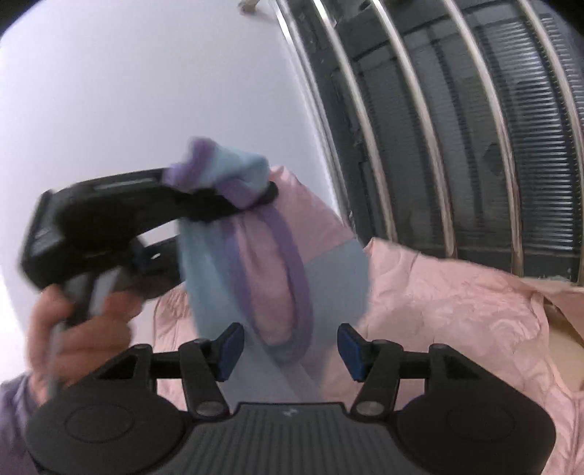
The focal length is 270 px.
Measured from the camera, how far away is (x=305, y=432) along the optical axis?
4.8cm

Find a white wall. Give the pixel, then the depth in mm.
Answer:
[146,91], 484 mm

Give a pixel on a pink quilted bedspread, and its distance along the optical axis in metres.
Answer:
[456, 311], 0.315 metres

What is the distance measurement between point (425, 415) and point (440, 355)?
3.5 cm

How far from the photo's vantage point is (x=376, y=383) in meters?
0.066

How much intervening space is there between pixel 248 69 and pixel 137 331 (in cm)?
73.6

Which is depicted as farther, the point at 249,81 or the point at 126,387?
the point at 249,81

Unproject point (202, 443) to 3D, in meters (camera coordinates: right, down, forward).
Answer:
(-0.018, 0.035, 0.043)

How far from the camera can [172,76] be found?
0.509 meters

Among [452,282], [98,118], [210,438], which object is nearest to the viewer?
[210,438]

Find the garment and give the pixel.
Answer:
(339, 278)

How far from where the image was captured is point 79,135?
16.32 inches

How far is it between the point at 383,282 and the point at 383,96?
1.400 feet

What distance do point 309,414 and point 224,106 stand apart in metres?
0.718

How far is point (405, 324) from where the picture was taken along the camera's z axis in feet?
1.092

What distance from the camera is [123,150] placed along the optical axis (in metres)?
0.483

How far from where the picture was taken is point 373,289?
0.448m

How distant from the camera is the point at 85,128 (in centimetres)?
41.9

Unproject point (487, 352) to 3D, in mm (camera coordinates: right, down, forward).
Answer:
(211, 94, 226)

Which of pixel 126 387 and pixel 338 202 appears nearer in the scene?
pixel 126 387
